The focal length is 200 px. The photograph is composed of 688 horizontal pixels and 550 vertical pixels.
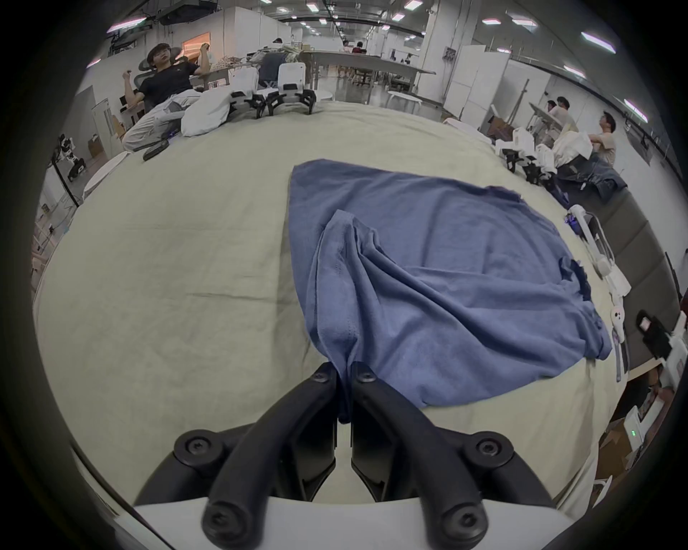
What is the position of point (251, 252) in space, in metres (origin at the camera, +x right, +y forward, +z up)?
(-0.096, 0.194, 0.024)

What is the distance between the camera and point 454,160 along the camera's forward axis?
1.328 feet

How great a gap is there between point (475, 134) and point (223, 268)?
1401 millimetres

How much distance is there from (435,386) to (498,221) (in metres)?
0.31

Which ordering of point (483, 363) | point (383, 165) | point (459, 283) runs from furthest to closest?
point (383, 165), point (459, 283), point (483, 363)

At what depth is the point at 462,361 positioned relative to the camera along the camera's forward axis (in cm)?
14.6

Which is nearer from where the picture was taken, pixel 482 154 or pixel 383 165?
pixel 383 165

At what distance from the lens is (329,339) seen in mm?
125

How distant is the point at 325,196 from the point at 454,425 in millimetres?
283

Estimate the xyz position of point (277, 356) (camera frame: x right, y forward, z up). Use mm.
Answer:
(-53, 146, -64)

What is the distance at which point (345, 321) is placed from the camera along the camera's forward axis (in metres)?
0.13

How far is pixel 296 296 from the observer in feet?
0.58

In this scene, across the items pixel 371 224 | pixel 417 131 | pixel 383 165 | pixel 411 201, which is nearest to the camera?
pixel 371 224

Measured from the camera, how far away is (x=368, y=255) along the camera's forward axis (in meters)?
0.18

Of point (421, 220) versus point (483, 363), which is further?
point (421, 220)

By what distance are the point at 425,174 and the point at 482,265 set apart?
8.12 inches

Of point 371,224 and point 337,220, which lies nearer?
point 337,220

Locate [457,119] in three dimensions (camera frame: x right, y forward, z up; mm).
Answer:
(2330, 2927, 3217)

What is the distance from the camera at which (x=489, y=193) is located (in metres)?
0.32

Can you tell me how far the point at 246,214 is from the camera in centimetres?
22.3

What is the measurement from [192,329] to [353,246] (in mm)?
164

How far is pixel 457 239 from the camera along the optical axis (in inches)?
9.43

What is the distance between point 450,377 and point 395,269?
10.5cm
